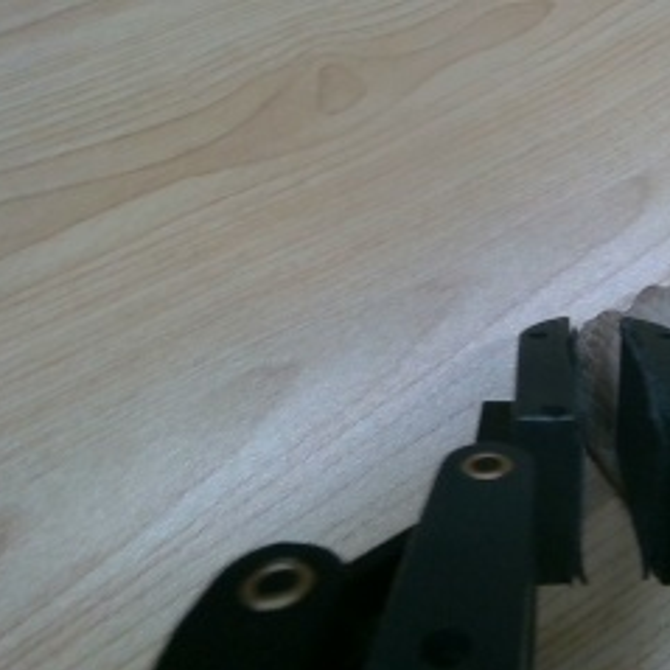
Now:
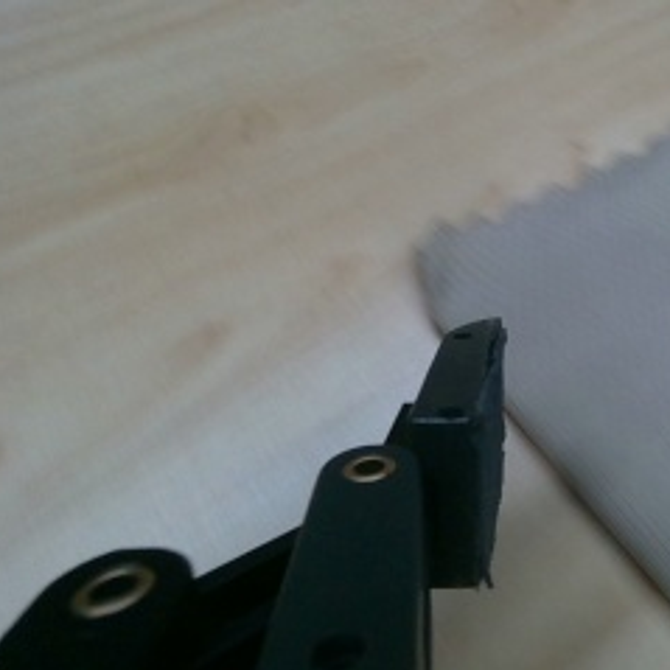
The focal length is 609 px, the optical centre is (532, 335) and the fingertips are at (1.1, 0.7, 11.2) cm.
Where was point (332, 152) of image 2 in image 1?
[432, 129]
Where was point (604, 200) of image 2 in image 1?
out of view
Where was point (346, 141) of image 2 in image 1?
[450, 114]
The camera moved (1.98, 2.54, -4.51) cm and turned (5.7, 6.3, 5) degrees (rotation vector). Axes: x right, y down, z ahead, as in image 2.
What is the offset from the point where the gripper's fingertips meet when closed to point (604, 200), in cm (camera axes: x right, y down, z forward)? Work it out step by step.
In image 1: out of view, so can't triangulate
Estimated depth: about 18.3 cm
Right of the camera = (x - centre x) * depth / focal length = (604 - 532) * 18.3 / 609 = 2.2 cm
Down from the camera = (y - centre y) * depth / focal length = (200 - 335) * 18.3 / 609 = -4.1 cm
From the fingertips = (right, down, depth) - fingertips = (2.2, -4.1, 18.3) - (1.1, 0.7, 11.2) = (1.1, -4.8, 7.1) cm
Is that point where the fingertips would close? no
